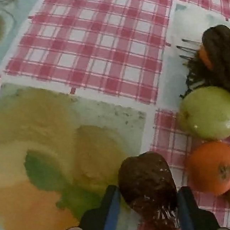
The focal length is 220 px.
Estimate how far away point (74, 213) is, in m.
0.13
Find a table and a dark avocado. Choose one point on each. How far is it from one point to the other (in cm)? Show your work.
Table: at (85, 33), depth ~ 16.2 cm
Dark avocado: at (148, 197), depth ~ 11.2 cm
Gap in the image plane ~ 12.7 cm
Depth gap = 16.2 - 11.2 = 5.0 cm
Straight-line distance = sqrt(gap in the image plane**2 + depth gap**2) = sqrt(12.7**2 + 5.0**2) = 13.6 cm
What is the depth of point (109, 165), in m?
0.14
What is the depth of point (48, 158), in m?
0.13
